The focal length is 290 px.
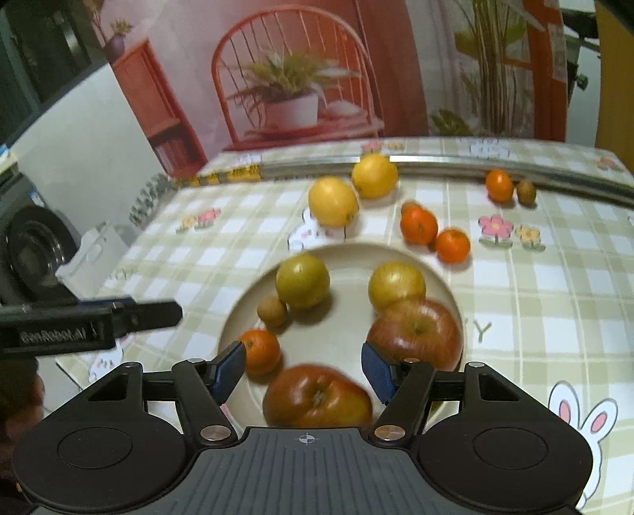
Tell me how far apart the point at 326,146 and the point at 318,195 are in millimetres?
264

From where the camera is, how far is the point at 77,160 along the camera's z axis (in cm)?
103.3

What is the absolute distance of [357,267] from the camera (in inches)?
11.09

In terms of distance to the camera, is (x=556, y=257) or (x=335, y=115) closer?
(x=556, y=257)

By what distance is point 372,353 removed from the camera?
12.3cm

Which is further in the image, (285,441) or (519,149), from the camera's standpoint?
(519,149)

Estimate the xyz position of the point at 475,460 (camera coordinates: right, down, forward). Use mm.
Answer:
(32, 35, 41)

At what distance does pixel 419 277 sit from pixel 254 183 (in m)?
0.370

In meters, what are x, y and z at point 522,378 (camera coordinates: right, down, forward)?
(0.164, 0.077, 0.169)

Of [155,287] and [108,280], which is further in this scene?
[108,280]

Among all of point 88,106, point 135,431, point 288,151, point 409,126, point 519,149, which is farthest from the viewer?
point 88,106

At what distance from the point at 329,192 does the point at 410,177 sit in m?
0.144

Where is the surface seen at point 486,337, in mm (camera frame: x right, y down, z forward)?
(146, 49, 203)

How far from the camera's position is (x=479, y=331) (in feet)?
0.686

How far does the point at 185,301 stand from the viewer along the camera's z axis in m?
0.337

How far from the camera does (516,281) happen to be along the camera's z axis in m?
0.224

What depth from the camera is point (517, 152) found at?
0.360 meters

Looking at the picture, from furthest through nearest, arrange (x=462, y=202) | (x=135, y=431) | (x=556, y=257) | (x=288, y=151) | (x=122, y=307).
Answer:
(x=288, y=151) > (x=462, y=202) > (x=556, y=257) > (x=122, y=307) > (x=135, y=431)

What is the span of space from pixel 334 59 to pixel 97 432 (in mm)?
747

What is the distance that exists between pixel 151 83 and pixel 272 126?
1.351 feet

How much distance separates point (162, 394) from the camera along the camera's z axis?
0.270 feet

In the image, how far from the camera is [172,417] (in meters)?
0.218

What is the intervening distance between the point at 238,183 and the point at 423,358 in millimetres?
462
